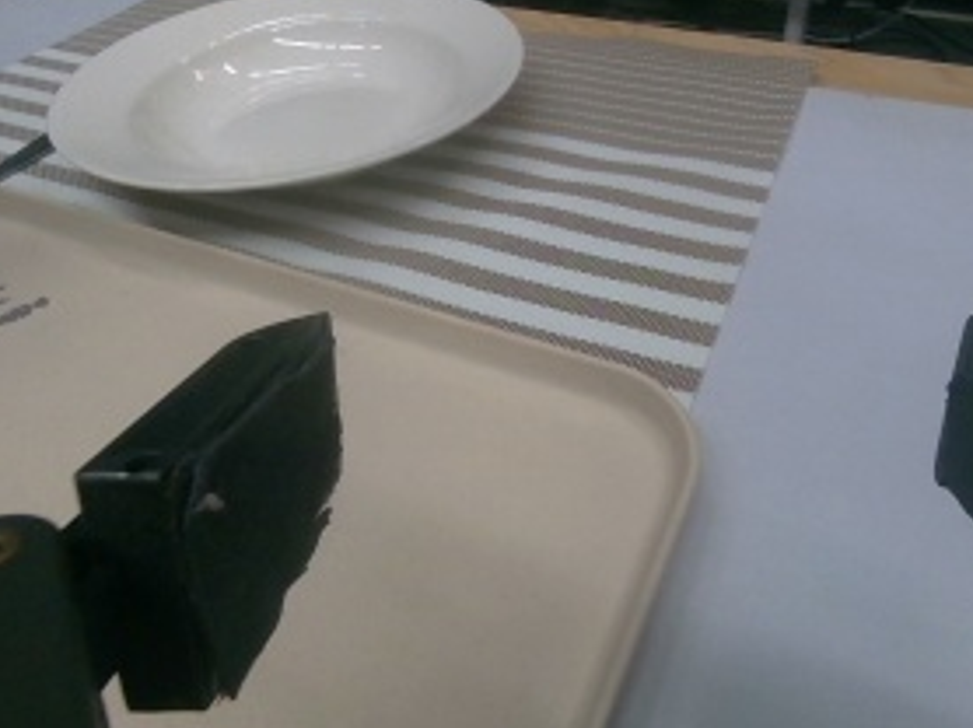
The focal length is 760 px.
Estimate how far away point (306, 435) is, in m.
0.083
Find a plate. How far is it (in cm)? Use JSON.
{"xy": [299, 82], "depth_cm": 40.2}
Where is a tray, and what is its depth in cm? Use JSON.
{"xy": [467, 603], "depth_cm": 19.1}
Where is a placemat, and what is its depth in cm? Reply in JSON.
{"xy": [561, 225], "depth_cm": 31.0}
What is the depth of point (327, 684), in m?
0.177
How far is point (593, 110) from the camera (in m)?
0.382
